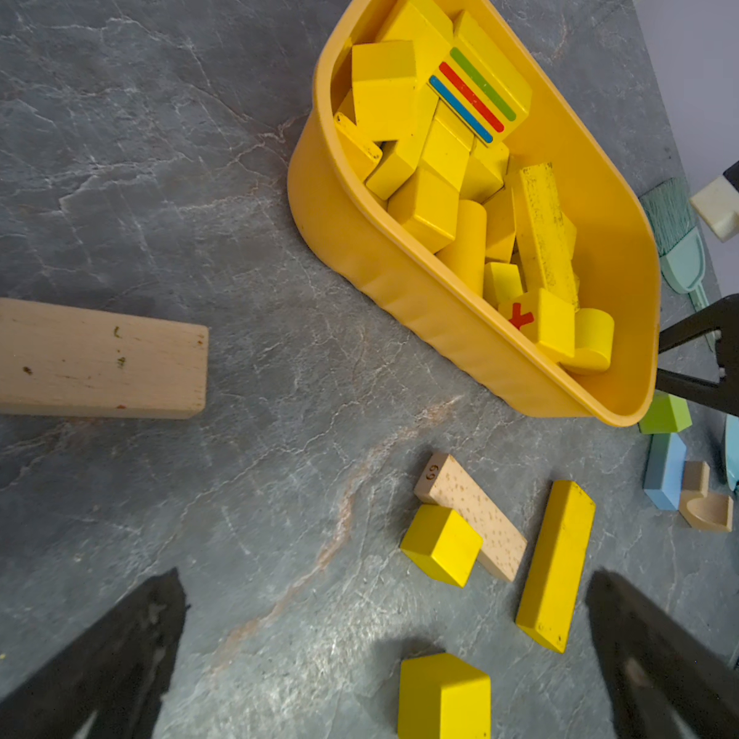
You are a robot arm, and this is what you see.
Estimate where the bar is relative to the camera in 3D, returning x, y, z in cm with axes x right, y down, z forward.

(10.9, 11.2, 24.8)

